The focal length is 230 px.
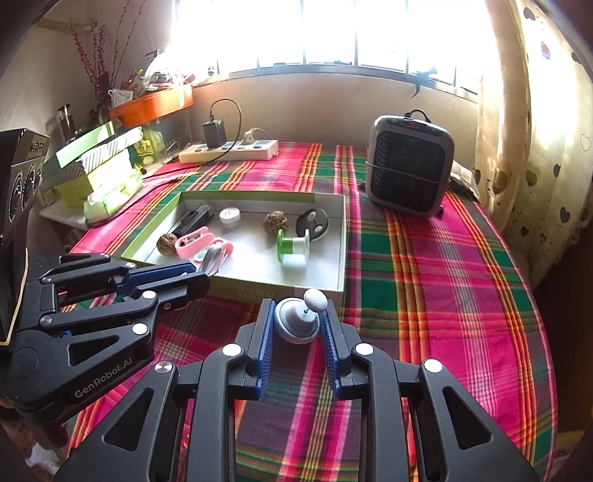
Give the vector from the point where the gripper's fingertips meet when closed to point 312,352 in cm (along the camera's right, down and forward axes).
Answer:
(1.3, 4.6, 3.8)

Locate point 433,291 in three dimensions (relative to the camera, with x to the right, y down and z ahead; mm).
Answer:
(141, 44, 200)

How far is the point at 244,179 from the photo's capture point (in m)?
0.390

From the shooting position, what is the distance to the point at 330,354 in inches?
3.20

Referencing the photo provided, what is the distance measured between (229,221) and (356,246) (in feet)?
0.508

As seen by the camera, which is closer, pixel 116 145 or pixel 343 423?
pixel 343 423

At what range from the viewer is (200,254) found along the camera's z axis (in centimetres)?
24.5

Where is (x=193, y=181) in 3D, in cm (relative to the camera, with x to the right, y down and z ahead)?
(-20.2, -13.3, 40.9)

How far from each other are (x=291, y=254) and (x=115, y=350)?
181 mm

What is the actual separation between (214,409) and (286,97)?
2.198 feet

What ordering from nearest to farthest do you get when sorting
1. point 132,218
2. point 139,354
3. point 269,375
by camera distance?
point 139,354 → point 269,375 → point 132,218

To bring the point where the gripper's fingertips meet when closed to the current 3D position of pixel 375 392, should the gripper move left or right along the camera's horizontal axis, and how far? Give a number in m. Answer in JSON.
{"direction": "right", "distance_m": 0.023}

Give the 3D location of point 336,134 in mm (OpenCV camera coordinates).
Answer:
(115, -316, 567)

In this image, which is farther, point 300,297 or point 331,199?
point 331,199

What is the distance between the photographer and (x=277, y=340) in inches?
6.94

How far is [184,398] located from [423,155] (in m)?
0.310

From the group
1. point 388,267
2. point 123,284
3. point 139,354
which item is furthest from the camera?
point 388,267

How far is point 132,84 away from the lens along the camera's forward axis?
1.262 ft

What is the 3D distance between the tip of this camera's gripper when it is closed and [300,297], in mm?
47

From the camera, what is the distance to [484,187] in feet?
1.275

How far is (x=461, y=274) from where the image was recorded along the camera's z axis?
21.2 cm

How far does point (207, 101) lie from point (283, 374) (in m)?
0.753

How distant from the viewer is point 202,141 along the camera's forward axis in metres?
0.653

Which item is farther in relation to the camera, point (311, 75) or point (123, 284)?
point (311, 75)

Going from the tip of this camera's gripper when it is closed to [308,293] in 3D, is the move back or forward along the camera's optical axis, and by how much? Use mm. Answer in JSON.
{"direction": "back", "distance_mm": 26}

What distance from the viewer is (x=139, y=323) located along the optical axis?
3.19 inches

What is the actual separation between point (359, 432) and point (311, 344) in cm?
8.3
